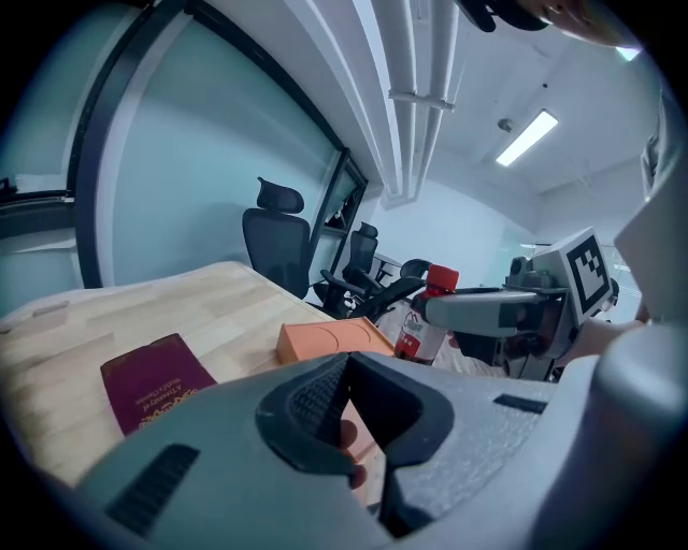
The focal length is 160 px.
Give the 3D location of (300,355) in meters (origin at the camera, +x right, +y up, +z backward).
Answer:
(-0.083, -0.146, -0.268)

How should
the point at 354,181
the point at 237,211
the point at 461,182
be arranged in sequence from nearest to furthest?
the point at 237,211, the point at 354,181, the point at 461,182

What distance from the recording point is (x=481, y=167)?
7.995 feet

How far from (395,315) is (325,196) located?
209.6cm

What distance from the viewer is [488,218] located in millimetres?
2598

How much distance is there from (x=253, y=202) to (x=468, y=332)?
1.200m

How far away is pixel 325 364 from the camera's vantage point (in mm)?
89

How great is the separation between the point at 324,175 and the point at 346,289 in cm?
117.8

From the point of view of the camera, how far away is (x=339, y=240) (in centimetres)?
255.1

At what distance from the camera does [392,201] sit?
3.114m

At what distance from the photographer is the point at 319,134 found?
1115mm

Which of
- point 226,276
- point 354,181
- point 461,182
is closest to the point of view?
point 226,276

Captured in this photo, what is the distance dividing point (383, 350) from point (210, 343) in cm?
39.3

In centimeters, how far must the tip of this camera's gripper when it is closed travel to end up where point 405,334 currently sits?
6.7

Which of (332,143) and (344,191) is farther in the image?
(344,191)

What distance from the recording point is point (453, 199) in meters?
2.766

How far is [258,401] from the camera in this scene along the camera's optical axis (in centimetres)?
4.6

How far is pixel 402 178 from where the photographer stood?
2.246 m

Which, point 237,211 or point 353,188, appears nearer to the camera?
point 237,211

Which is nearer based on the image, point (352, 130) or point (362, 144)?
point (352, 130)

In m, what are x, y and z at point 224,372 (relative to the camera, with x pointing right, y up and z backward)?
(-0.228, -0.182, -0.231)

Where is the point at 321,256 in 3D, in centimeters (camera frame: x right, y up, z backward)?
(-34.8, 25.8, -224.4)

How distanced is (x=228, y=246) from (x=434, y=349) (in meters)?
1.152

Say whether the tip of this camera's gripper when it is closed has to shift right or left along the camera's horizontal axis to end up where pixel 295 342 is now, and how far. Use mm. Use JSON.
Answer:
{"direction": "left", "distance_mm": 108}

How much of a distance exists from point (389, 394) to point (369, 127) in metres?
1.731

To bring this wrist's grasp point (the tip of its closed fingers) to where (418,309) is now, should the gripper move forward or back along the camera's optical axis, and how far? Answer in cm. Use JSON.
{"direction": "forward", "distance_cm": 3.2}

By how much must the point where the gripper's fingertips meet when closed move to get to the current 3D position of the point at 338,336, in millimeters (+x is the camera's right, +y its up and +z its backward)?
(-28, -91, -249)
